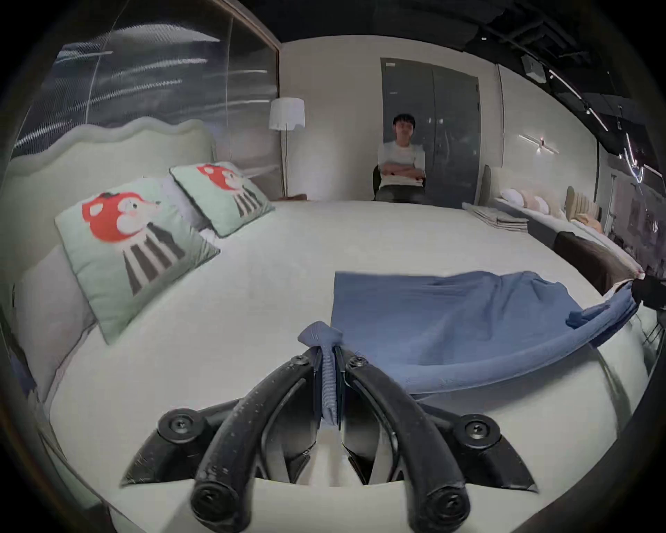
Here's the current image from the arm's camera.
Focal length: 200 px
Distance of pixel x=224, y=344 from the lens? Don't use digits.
Twenty-five centimetres.
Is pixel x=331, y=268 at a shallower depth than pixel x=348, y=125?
Yes.
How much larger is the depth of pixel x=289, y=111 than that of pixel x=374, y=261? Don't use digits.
One hundred one centimetres.
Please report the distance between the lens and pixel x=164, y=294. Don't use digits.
Thirty-five centimetres.
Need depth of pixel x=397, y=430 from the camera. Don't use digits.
Five centimetres.
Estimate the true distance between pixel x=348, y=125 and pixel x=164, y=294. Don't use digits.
Two hundred fifty-eight centimetres.
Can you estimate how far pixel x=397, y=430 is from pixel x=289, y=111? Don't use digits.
Two hundred fourteen centimetres.
